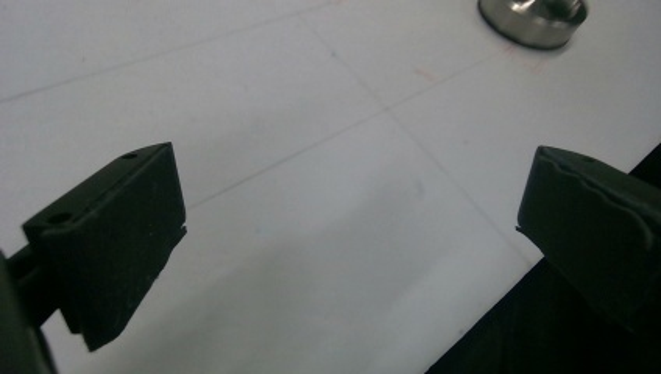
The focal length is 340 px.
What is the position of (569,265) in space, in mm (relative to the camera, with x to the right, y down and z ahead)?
(52, 17, 72)

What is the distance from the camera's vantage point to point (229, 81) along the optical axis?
0.180m

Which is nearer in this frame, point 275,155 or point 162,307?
point 162,307

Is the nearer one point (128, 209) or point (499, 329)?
point (128, 209)

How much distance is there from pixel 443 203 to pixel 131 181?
13.7 centimetres

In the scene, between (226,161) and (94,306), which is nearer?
(94,306)

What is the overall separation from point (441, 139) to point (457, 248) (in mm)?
63

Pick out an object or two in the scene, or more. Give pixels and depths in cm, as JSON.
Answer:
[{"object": "lid", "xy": [533, 19], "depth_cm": 22.7}]

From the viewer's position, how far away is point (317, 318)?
0.129m

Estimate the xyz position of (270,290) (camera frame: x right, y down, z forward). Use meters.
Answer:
(-0.023, 0.040, 0.131)

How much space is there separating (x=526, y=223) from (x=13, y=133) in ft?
0.654

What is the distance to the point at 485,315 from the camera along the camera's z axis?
0.466 feet

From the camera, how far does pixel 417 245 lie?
0.151 meters

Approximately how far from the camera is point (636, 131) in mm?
217

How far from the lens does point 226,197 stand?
147 millimetres

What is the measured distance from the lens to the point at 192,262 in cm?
13.1

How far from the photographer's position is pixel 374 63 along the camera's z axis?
20.6 cm

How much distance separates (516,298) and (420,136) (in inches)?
3.59
